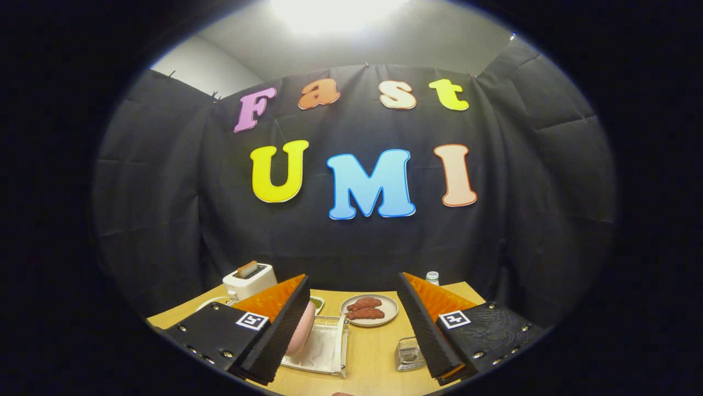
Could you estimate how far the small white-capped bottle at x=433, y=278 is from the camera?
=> Roughly 0.443 metres from the viewpoint.
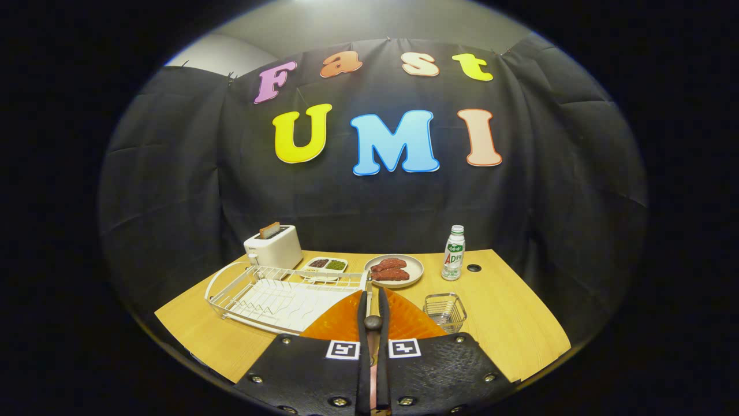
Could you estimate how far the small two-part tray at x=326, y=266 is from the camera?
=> Roughly 0.649 metres from the viewpoint.
